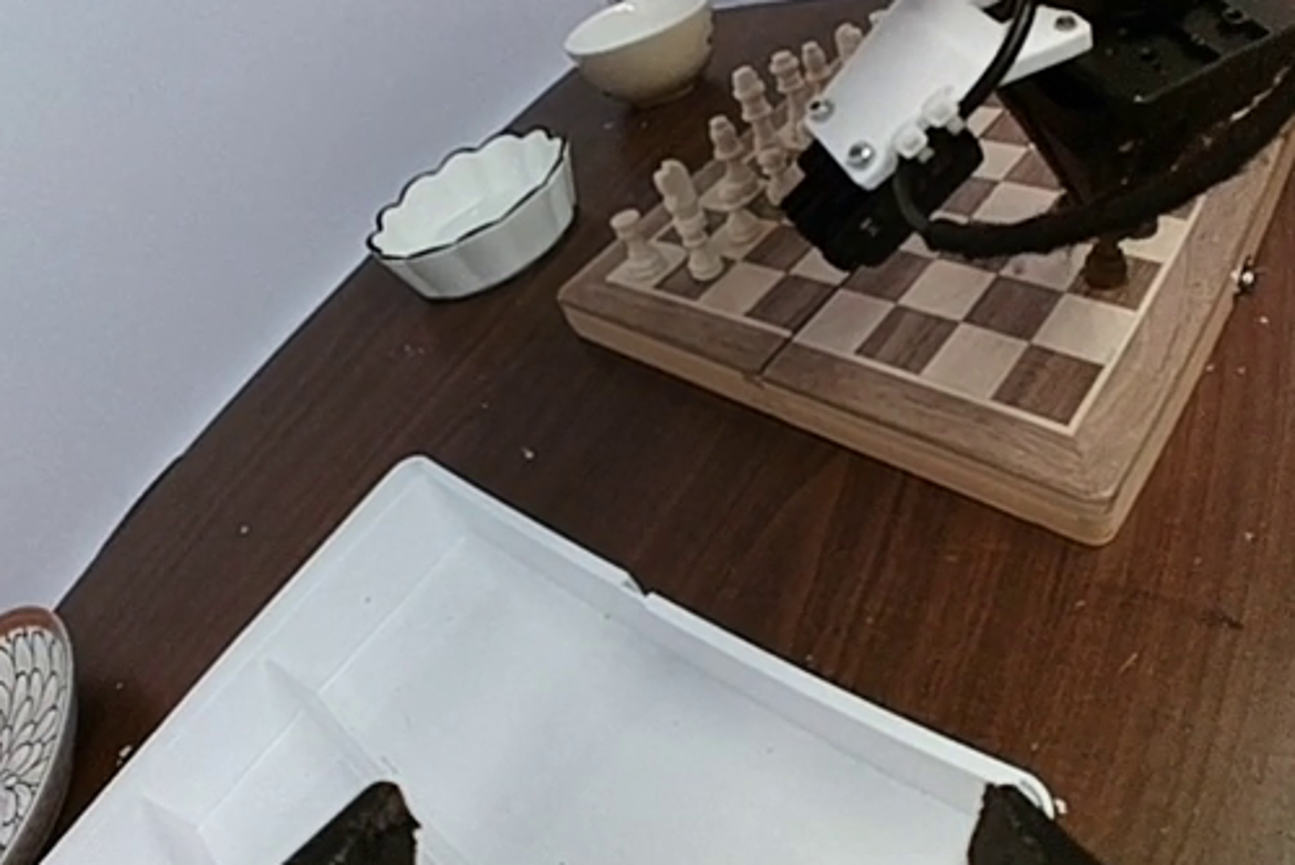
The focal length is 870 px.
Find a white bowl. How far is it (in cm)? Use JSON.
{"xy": [642, 48], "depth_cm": 57.5}
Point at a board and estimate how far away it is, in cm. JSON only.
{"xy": [1016, 385], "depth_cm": 28.5}
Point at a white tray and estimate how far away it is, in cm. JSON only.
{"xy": [647, 801], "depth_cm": 24.5}
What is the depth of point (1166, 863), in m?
0.18
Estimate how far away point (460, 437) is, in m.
0.42
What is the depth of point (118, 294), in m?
0.50
